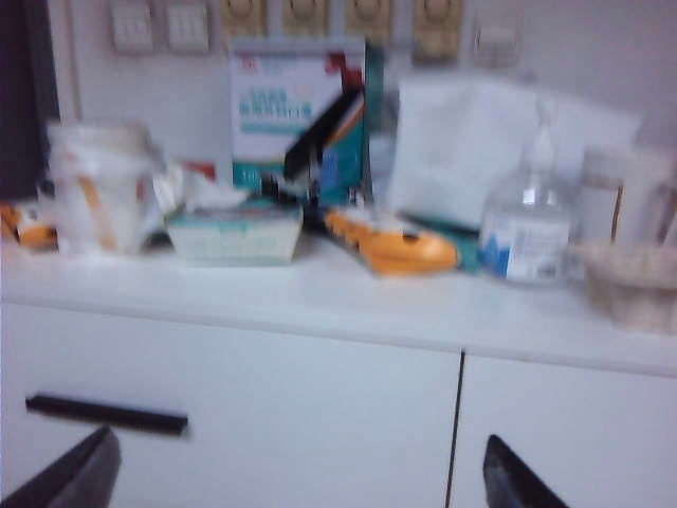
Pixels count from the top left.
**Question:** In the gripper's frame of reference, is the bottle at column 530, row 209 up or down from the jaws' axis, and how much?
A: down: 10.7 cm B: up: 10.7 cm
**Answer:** A

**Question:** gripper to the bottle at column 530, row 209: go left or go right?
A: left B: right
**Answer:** B

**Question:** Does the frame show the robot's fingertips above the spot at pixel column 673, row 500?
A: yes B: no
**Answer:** A

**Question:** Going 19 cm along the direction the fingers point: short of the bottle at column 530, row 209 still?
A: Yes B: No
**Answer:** A

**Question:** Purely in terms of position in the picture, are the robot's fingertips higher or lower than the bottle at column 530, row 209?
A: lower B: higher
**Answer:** A

